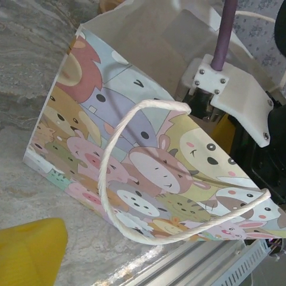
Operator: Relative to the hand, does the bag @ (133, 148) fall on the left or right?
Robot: Relative to my fingers, the bag @ (133, 148) is on my left.
